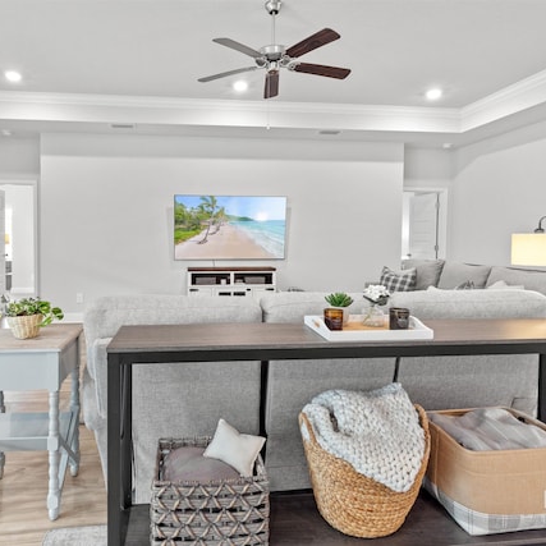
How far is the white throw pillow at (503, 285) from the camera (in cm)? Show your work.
Edges: (486, 286), (524, 287)
True size ≈ 31.3 cm
Apparent size = √((524 − 486)² + (287 − 286)²) = 38 px
Focal length ≈ 470 px
Distance = focal length × true size ÷ apparent size = 470 × 31.3 ÷ 38 = 387.1 cm
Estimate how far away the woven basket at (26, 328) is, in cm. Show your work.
Edges: (6, 322), (42, 319)
True size ≈ 15.0 cm
Apparent size = √((42 − 6)² + (322 − 319)²) = 36 px
Distance = focal length × true size ÷ apparent size = 470 × 15.0 ÷ 36 = 195.8 cm
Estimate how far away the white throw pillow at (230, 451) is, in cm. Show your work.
Edges: (204, 451), (254, 473)
True size ≈ 18.6 cm
Apparent size = √((254 − 204)² + (473 − 451)²) = 55 px
Distance = focal length × true size ÷ apparent size = 470 × 18.6 ÷ 55 = 158.9 cm
